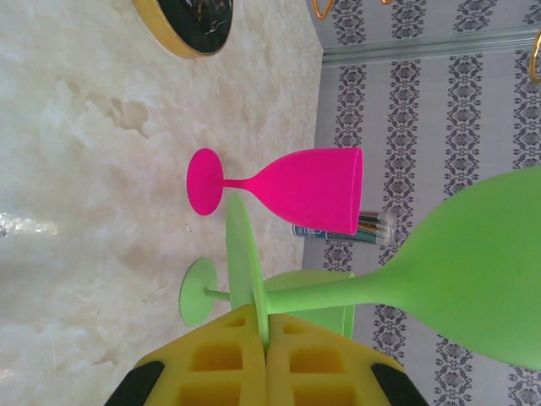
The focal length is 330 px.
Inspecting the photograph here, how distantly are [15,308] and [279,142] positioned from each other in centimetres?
47.0

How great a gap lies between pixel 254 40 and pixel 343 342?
18.96 inches

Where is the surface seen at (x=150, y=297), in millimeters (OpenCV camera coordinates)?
(-104, 83, 300)

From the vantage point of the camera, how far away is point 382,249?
799 mm

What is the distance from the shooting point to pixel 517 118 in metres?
0.739

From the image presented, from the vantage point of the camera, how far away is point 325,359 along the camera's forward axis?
0.233 feet

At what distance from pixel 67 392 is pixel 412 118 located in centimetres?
85.2

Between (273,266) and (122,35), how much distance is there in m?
0.444

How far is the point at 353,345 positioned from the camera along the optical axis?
70 millimetres

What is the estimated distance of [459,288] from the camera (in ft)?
0.317

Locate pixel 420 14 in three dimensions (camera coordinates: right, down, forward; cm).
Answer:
(35.1, -43.1, 74.2)

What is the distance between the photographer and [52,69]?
0.203m

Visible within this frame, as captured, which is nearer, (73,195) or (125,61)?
(73,195)

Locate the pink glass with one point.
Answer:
[313,188]

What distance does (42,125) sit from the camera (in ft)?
0.656

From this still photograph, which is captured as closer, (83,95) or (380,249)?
(83,95)

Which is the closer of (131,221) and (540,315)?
(540,315)

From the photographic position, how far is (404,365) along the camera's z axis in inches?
29.26
